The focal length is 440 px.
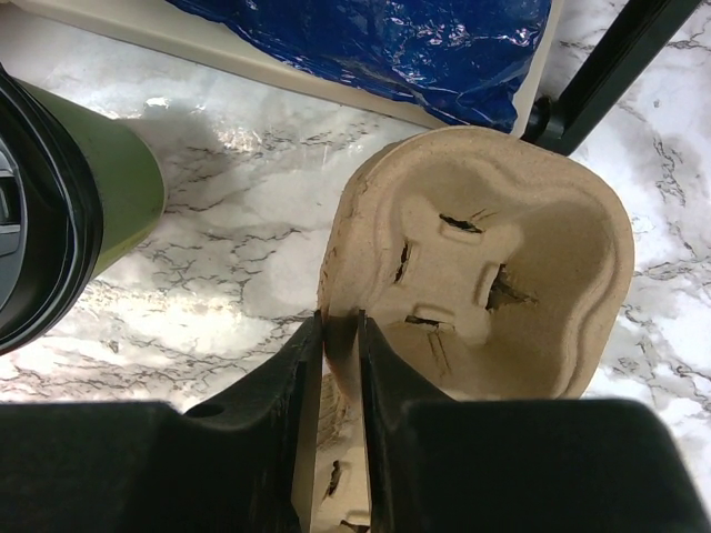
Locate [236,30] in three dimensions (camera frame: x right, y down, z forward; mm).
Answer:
(-43, -84, 153)

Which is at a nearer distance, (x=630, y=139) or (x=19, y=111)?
(x=19, y=111)

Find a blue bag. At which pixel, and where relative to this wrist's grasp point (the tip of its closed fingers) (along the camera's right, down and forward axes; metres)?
[378,44], offset (0.012, -0.087, -0.018)

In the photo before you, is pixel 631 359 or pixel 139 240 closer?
pixel 139 240

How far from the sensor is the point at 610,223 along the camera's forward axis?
5.90 inches

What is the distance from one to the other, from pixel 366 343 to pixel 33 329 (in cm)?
9.2

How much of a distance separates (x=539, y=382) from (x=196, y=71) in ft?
0.675

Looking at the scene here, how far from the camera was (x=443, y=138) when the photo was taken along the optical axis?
13.8 centimetres

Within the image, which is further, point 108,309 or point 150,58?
point 108,309

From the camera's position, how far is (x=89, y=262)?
119mm

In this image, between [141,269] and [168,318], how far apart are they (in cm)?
2.9

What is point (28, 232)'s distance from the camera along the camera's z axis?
103 mm

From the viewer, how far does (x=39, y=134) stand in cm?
10.6

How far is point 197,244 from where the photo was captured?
226 millimetres

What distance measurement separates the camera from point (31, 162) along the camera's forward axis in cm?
10.3

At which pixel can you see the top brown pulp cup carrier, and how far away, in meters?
[489, 278], 0.192 meters

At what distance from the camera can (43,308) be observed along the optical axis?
116 millimetres

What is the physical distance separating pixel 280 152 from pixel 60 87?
0.349 feet

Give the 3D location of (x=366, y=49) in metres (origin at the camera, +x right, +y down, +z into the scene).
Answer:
(0.002, -0.068, 0.134)
